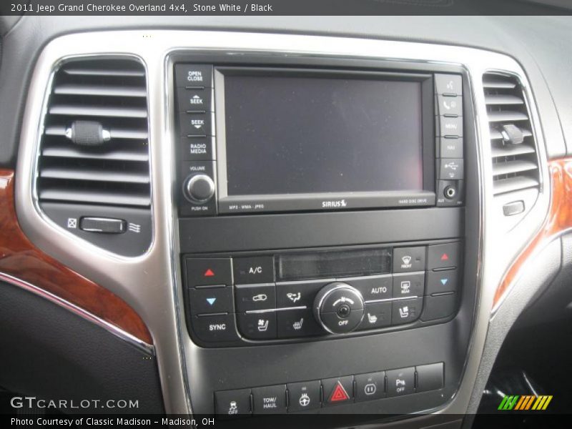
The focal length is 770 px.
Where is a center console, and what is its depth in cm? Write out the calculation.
Position in the image: (324, 232)
Edges: (307, 58), (341, 410)
Apparent size = sqrt((341 - 307)^2 + (410 - 58)^2) = 354 px
True size: about 26.5 cm
Depth = focal length * true size / apparent size = 770 * 26.5 / 354 = 57.6 cm
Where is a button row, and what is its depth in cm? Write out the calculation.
Position in the image: (330, 390)
Edges: (217, 405), (442, 375)
Apparent size = sqrt((442 - 217)^2 + (405 - 375)^2) = 227 px
True size: about 17.5 cm
Depth = focal length * true size / apparent size = 770 * 17.5 / 227 = 59.4 cm
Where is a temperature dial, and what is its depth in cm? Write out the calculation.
Position in the image: (339, 307)
Edges: (334, 282), (344, 332)
Apparent size = sqrt((344 - 334)^2 + (332 - 282)^2) = 51 px
True size: about 3.8 cm
Depth = focal length * true size / apparent size = 770 * 3.8 / 51 = 57.4 cm
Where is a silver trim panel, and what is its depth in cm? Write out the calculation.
Position in the image: (162, 255)
Edges: (16, 187), (545, 173)
Apparent size = sqrt((545 - 16)^2 + (187 - 173)^2) = 529 px
True size: about 37.8 cm
Depth = focal length * true size / apparent size = 770 * 37.8 / 529 = 55.0 cm
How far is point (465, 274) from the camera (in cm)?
62.1
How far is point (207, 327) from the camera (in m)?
0.571
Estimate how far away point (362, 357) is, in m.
0.601
